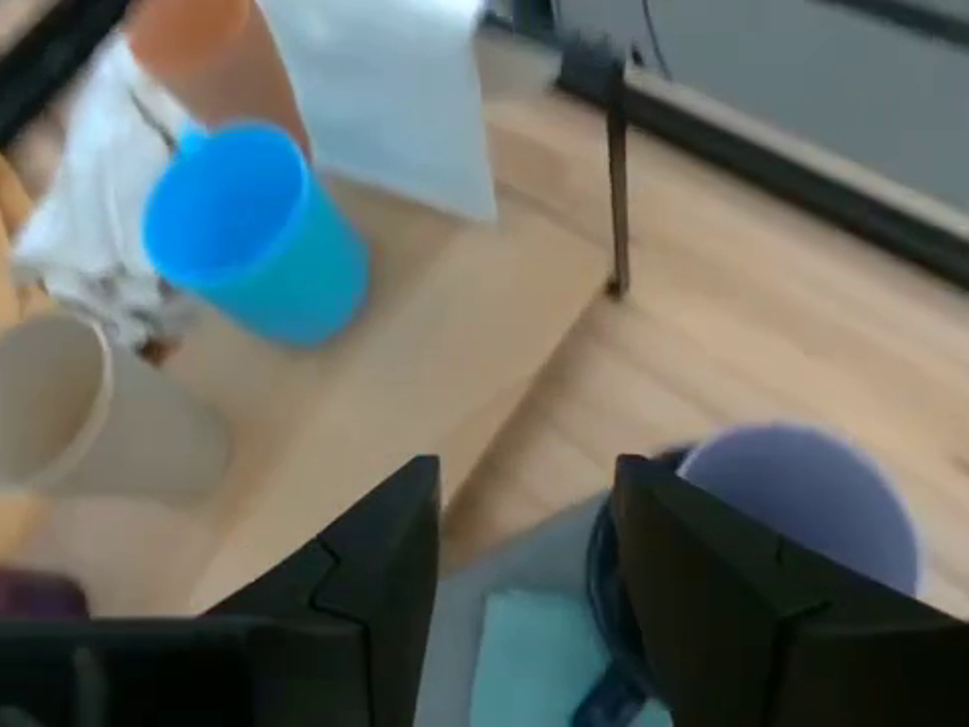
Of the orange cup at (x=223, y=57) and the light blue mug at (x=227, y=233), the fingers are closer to the light blue mug.
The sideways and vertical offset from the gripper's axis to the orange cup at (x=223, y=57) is 15.2 cm to the left and 9.0 cm up.
